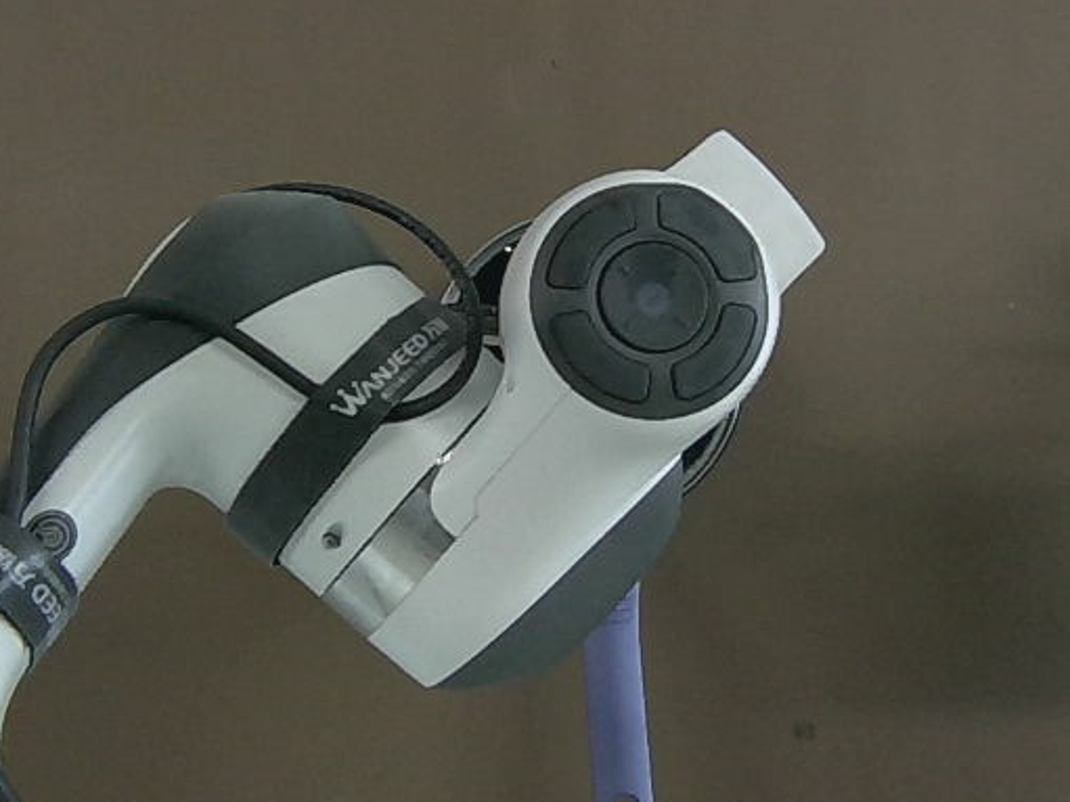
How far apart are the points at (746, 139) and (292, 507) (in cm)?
53.0
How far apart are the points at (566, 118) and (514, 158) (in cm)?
4.2
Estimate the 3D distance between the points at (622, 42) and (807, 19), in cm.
12.0
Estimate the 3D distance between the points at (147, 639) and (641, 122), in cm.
43.5
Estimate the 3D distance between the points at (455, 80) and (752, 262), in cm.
51.2
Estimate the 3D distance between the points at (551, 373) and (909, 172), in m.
0.549
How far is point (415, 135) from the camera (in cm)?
89.5
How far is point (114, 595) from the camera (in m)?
0.854
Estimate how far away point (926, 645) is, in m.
0.858
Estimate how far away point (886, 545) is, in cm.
86.2
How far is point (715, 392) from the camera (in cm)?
40.8
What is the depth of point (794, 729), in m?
0.853
